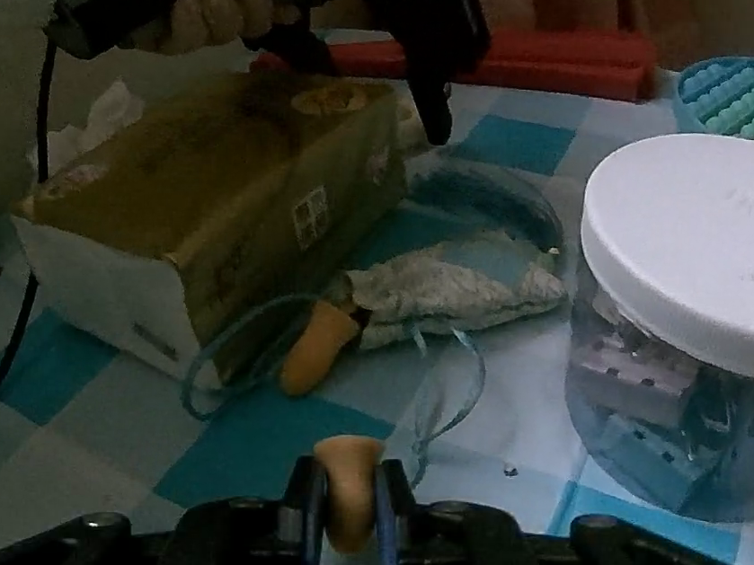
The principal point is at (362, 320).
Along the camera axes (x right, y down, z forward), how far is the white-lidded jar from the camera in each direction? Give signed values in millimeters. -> (89, -7, 134)
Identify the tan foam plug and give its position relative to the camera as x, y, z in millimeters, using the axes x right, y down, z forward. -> (0, 33, 124)
